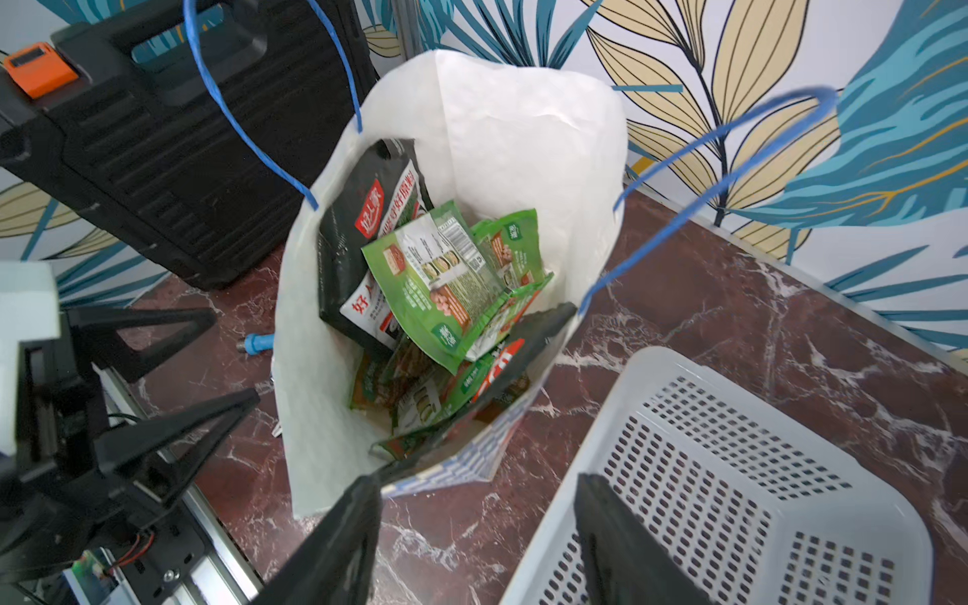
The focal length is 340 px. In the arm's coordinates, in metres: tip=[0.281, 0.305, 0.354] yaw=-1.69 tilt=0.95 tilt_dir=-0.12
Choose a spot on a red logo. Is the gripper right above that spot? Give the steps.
Red logo: at (368, 221)
Where the gripper would land: (477, 492)
Offset right in the picture ≈ -0.088 m
Offset up in the picture ≈ 0.178 m
Picture right, in the arm's axes = (cos(yaw), sin(yaw)) = (cos(-1.69), sin(-1.69)) = (-0.119, -0.993)
Picture up, in the arm's axes = (-sin(yaw), cos(yaw)) = (0.993, -0.119)
Move = offset right × picture right + offset up × picture up = -0.088 × (-0.119, -0.993) + 0.178 × (0.993, -0.119) = (0.187, 0.066) m
Target = tip + move = (0.281, 0.305) + (0.187, 0.066) = (0.468, 0.371) m
Distance to move = √(0.187² + 0.066²) = 0.198 m
Lined up (within 0.02 m)? 0.198 ≥ 0.02, so no
